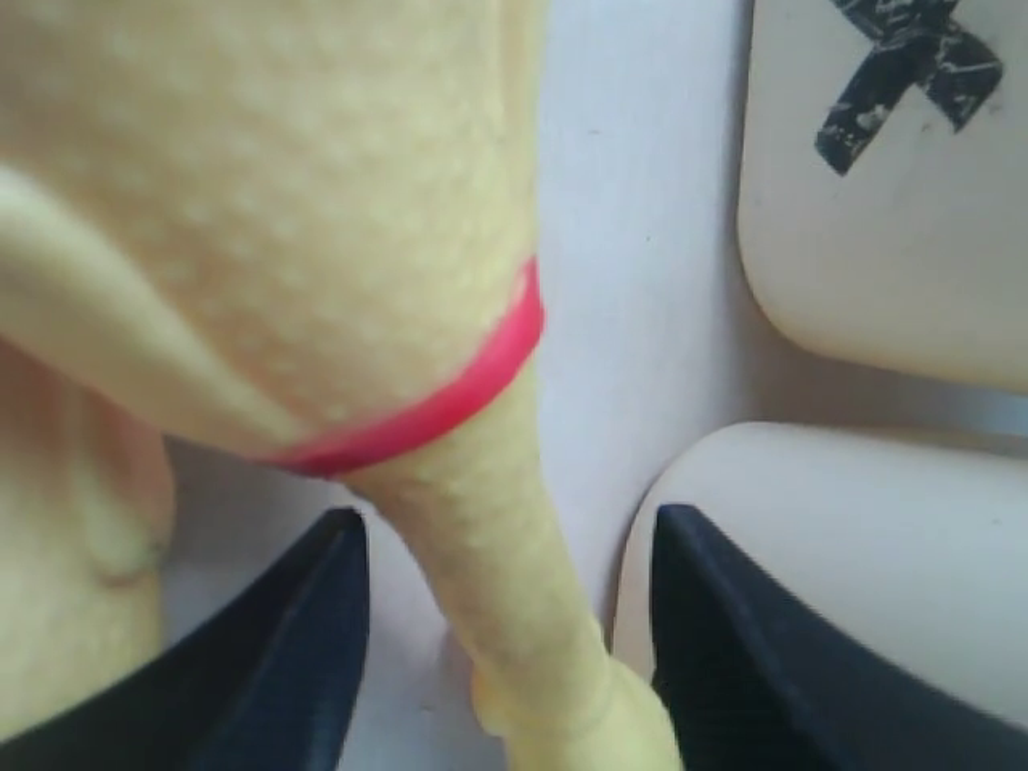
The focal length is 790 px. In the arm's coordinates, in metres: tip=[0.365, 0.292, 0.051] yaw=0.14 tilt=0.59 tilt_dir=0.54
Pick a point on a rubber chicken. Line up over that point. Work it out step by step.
Rubber chicken: at (269, 199)
Spot straight below the gripper: (499, 558)
Error right in the picture ≈ -0.041 m
Error up in the picture ≈ 0.051 m
Picture right, in the arm's axes = (cos(yaw), sin(yaw)) = (cos(0.14), sin(0.14)) = (0.990, 0.140)
Picture up, in the arm's axes = (-sin(yaw), cos(yaw)) = (-0.140, 0.990)
Move = error right · picture right + error up · picture up = -0.041 · (0.990, 0.140) + 0.051 · (-0.140, 0.990) = (-0.048, 0.045) m
Goal = tip + move = (0.365, 0.292) + (-0.048, 0.045) = (0.317, 0.337) m
Length of the move = √((-0.048)² + 0.045²) = 0.066 m
Lined up to begin with (within 0.02 m)? 0.066 ≥ 0.02, so no
